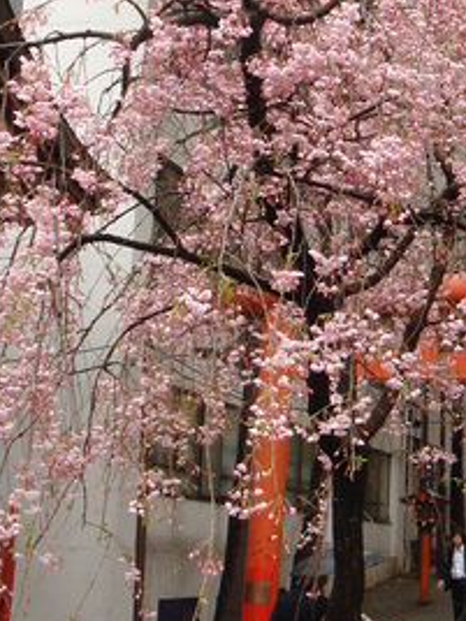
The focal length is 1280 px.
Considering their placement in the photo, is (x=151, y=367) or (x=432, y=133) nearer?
(x=432, y=133)

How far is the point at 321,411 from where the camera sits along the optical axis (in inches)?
213

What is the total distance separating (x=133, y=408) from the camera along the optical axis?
6.85 meters

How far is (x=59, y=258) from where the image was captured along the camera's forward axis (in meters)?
5.85

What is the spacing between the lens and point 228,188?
6.32 m

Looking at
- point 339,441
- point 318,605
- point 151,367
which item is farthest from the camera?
point 318,605

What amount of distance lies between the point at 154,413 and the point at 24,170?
1.72 m

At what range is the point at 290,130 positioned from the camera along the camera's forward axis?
19.3ft

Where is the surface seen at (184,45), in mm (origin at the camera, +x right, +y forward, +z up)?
(-246, 6435, 1336)

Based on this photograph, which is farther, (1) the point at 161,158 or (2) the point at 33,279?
(1) the point at 161,158

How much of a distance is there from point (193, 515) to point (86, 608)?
260 cm

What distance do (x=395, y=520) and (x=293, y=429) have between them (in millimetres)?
23329

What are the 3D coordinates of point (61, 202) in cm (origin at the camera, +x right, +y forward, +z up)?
(-82, 621, 52)

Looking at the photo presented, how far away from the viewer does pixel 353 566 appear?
18.4 feet

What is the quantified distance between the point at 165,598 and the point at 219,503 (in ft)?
7.26

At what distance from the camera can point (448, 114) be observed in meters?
6.09

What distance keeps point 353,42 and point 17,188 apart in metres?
1.79

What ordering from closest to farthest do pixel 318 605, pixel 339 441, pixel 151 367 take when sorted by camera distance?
1. pixel 339 441
2. pixel 151 367
3. pixel 318 605

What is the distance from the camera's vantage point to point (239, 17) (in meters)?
6.13

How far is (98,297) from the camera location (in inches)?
622

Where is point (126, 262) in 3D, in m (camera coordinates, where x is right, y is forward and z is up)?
(-1.25, 15.28, 0.57)

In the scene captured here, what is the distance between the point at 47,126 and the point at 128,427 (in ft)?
5.58

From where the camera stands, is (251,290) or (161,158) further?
(161,158)
